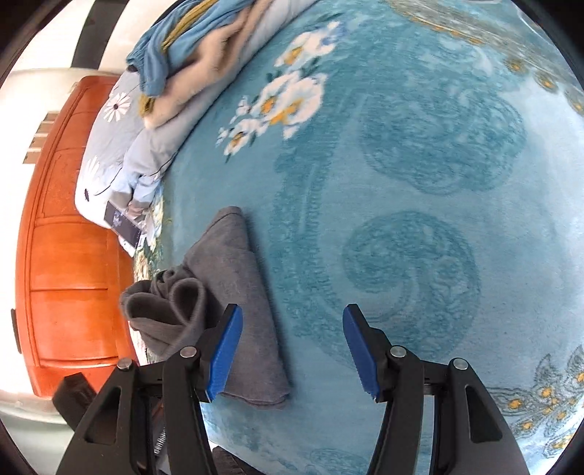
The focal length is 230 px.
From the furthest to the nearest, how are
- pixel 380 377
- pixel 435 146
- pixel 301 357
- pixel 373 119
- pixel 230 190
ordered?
pixel 230 190 > pixel 301 357 > pixel 373 119 > pixel 435 146 > pixel 380 377

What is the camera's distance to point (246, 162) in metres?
0.230

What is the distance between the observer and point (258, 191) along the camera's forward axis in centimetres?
21.3

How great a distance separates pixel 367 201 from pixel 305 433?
211mm

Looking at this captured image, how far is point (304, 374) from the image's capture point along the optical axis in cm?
16.7

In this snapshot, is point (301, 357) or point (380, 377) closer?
point (380, 377)

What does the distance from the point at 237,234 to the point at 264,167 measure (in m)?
0.071

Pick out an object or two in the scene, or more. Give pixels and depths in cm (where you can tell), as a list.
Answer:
- sweater (233, 292): 18.7 cm
- orange wooden headboard (69, 255)

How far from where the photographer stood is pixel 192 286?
0.207 m

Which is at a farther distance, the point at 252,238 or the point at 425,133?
the point at 252,238

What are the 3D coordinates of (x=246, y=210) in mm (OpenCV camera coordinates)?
(-47, -42, 226)

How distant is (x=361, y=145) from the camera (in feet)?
0.452

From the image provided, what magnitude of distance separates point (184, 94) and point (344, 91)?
25.0 centimetres

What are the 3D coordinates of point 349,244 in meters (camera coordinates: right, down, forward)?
(0.039, -0.005, 0.145)

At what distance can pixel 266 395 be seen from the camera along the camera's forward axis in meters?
0.162

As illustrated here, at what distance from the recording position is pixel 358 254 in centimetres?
14.0

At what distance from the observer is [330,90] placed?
0.152 meters

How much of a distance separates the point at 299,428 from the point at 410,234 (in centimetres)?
19.6
